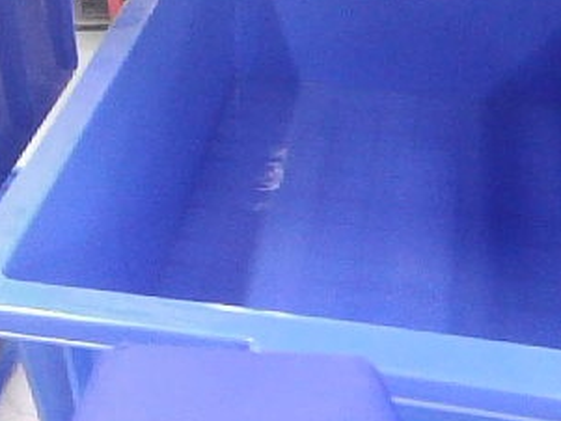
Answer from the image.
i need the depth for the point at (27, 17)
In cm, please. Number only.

66.9

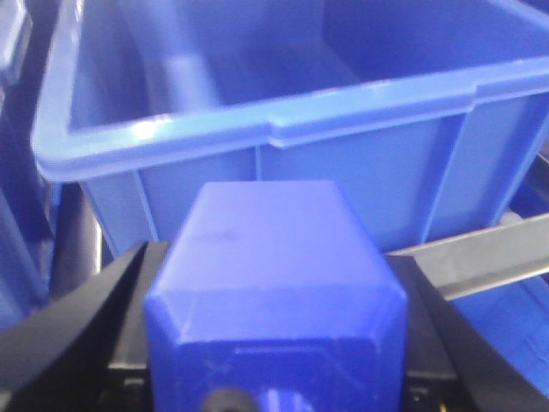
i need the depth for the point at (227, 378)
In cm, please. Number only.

6.7

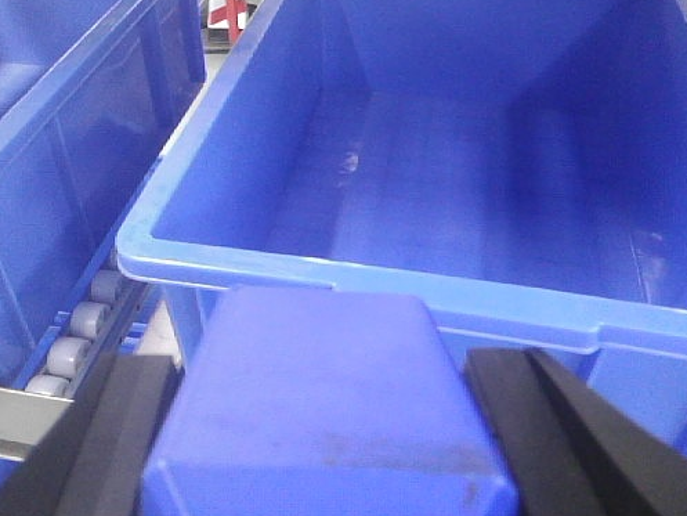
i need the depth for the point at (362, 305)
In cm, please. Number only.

11.1

